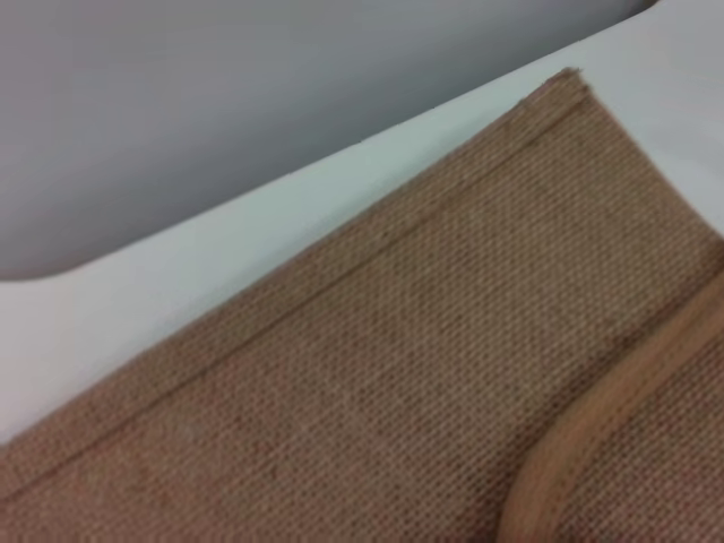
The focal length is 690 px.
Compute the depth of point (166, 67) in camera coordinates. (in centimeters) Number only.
26.1
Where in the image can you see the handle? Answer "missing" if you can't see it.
(601, 430)
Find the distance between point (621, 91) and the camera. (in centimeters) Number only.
31.5
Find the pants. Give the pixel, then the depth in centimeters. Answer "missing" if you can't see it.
missing
